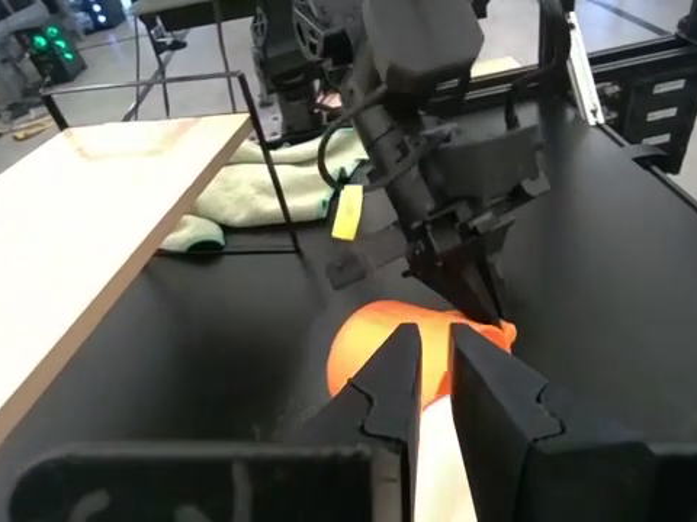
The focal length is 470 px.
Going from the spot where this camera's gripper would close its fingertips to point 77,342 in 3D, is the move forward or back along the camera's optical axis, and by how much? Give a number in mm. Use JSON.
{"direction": "forward", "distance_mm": 142}

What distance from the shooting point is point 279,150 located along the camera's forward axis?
2.056ft

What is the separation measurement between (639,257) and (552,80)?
14.48 inches

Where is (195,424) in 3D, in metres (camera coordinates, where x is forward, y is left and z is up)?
(0.365, 0.115, -0.124)

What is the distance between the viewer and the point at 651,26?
2.930m

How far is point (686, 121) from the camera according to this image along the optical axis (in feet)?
2.279

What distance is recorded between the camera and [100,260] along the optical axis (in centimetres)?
28.7

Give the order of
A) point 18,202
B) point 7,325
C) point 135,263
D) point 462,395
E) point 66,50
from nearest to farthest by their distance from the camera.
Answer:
point 462,395, point 7,325, point 135,263, point 18,202, point 66,50

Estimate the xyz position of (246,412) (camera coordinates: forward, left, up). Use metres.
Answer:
(0.362, 0.076, -0.115)

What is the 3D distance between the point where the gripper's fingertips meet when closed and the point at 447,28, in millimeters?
213

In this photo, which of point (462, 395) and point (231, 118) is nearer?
point (462, 395)

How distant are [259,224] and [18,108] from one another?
5.101m

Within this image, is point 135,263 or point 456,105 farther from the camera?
point 456,105

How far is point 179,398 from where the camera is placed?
388 millimetres

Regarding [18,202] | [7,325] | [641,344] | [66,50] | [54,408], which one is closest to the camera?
[7,325]

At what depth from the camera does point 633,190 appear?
1.483ft

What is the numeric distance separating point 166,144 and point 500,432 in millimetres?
396

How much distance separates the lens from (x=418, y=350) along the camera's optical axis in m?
0.089

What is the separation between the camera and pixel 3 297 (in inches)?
10.96

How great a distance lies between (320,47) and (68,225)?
0.206m

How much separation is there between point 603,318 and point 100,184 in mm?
395

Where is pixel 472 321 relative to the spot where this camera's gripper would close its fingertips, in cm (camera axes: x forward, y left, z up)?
(22.2, -6.9, -2.3)

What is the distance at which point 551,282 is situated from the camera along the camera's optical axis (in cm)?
38.7

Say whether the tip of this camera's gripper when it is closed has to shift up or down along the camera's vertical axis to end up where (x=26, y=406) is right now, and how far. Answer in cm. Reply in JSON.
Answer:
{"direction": "down", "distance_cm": 4.6}

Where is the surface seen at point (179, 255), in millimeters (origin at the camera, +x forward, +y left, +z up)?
(544, 187, 6)

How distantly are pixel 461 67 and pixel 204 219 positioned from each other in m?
0.374
